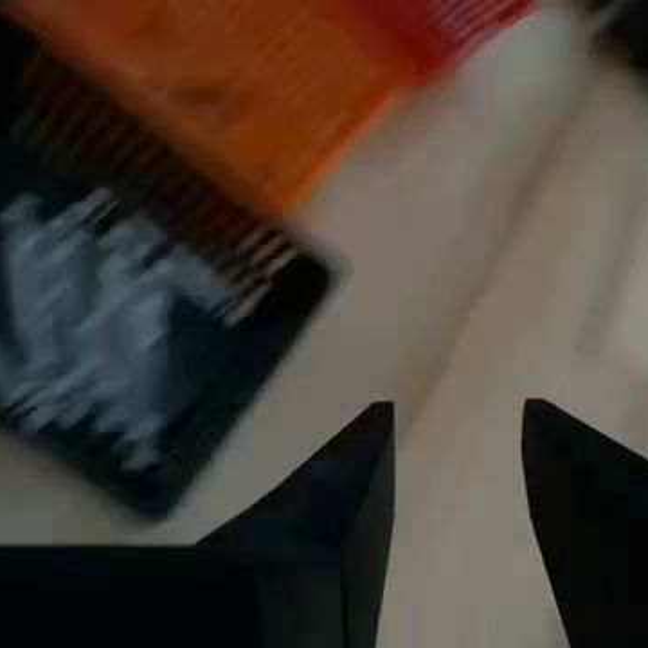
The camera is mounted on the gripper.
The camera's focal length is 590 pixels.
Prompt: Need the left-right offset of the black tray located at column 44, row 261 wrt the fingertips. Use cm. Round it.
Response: 14cm left or so.

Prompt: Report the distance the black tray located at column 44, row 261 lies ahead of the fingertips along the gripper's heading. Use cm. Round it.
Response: Close to 11cm.

